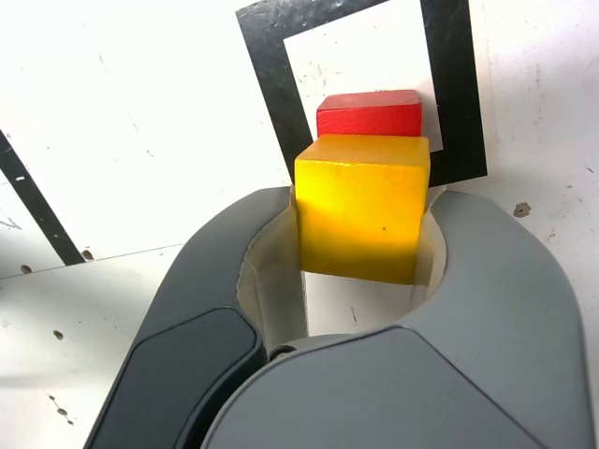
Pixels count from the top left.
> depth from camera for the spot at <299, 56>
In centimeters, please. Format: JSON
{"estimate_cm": 17.2}
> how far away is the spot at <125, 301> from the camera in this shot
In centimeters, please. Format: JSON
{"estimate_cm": 27.4}
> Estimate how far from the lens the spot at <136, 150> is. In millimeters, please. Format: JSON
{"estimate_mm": 213}
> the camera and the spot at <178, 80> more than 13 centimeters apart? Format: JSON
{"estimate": true}
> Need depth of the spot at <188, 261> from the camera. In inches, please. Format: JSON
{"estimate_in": 3.5}
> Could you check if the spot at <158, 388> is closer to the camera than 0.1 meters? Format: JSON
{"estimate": true}
